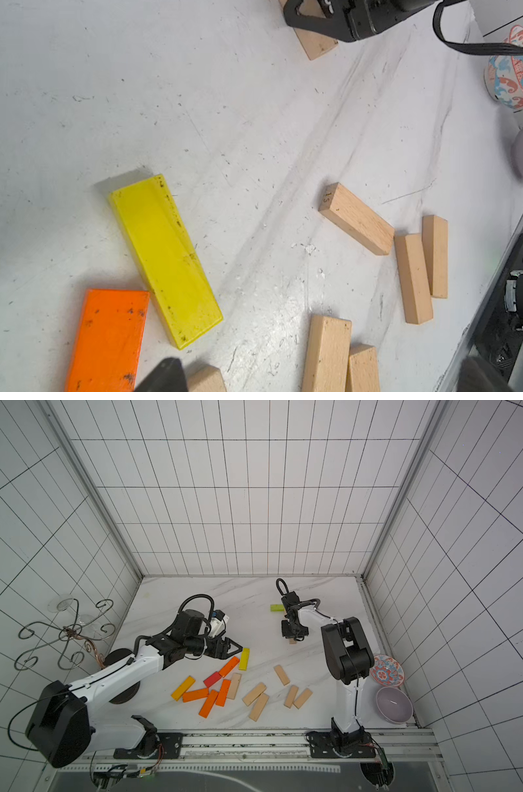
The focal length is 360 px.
With the gripper as reference, the yellow block near x=166, y=260 sits to the left.
Looking down the gripper's axis, the fingertips are behind the yellow block near x=166, y=260 by 9.4 cm.
